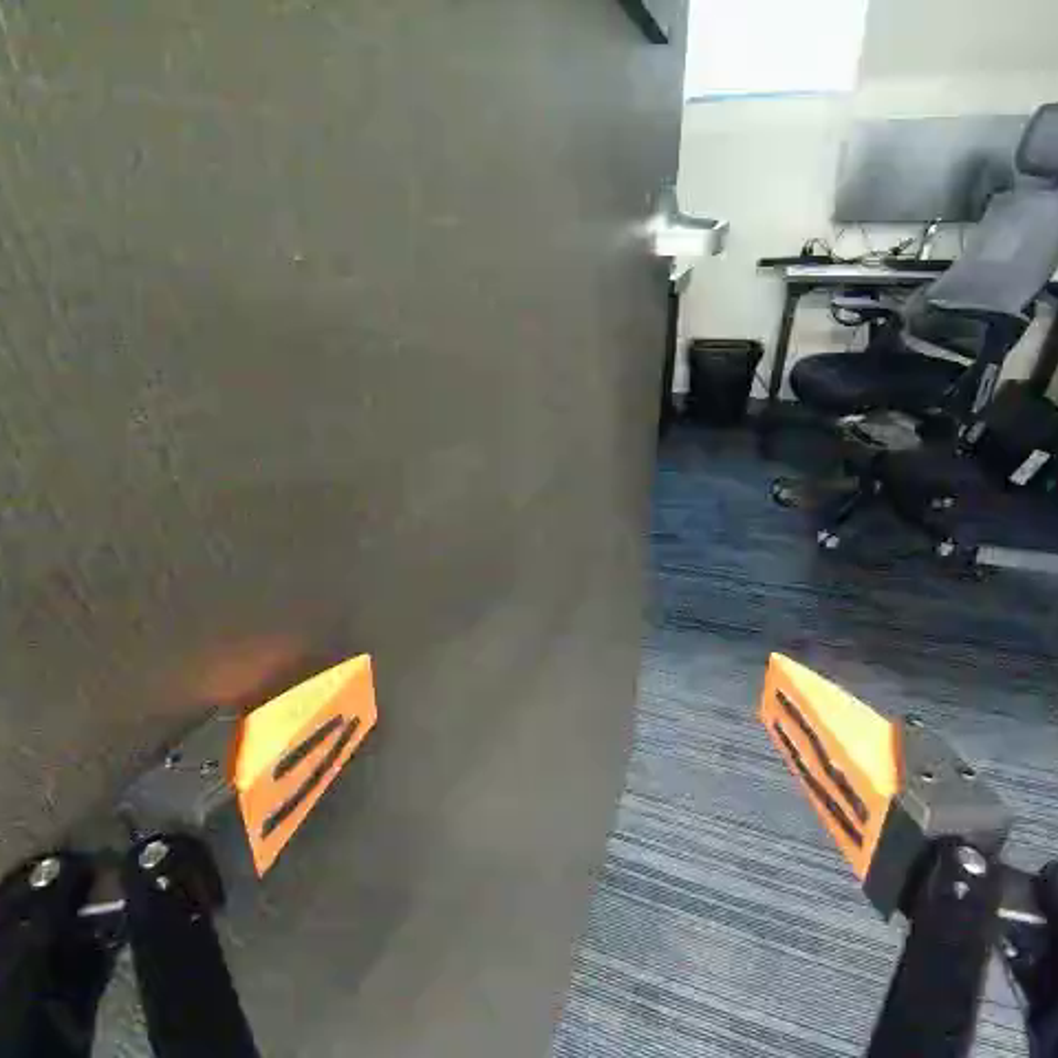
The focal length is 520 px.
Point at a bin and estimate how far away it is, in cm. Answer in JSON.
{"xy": [724, 382], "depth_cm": 267.6}
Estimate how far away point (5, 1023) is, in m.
0.075
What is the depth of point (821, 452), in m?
2.461
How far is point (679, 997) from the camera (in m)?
0.786
